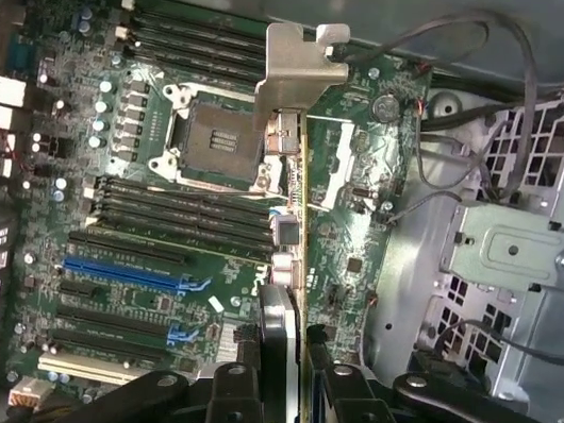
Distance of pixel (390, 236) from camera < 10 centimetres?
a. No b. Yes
a
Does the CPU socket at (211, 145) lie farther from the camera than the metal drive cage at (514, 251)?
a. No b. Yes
b
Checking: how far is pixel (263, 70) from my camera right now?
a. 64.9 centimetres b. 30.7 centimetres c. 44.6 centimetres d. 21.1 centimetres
b
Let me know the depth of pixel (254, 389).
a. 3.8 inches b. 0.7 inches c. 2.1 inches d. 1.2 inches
a
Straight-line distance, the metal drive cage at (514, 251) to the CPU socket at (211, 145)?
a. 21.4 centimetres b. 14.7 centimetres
a
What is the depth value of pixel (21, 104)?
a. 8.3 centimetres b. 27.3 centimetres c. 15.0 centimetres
b
